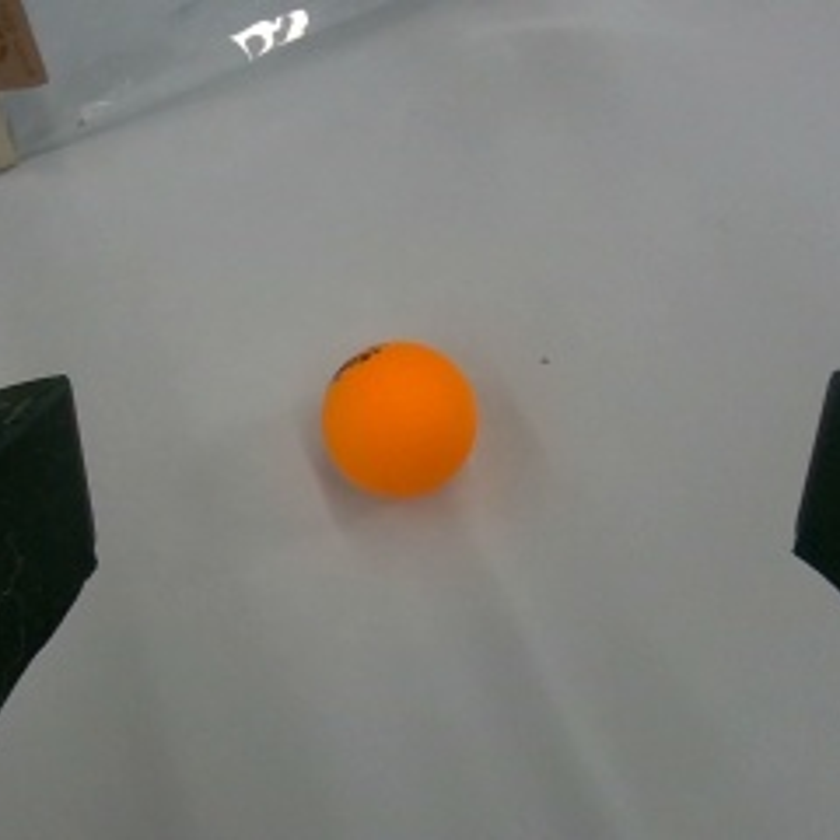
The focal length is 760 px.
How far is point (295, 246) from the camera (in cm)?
24.3
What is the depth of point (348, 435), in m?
0.186
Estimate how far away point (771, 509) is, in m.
0.202
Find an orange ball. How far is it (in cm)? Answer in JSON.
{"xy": [400, 418], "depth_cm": 18.0}
